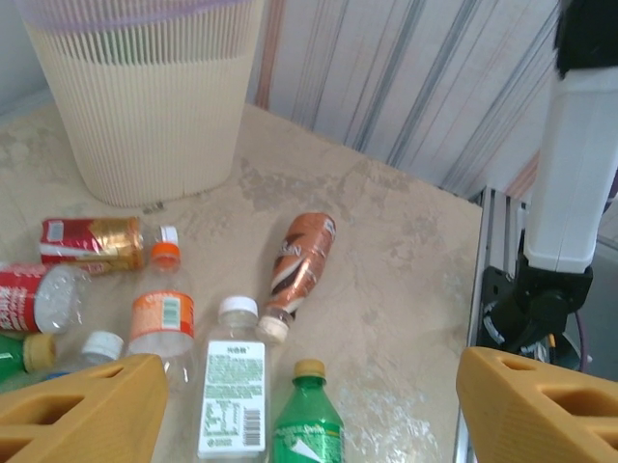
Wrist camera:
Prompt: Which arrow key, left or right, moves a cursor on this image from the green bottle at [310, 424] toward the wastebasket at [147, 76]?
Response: left

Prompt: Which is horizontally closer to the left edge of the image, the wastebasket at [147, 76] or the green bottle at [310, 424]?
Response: the wastebasket

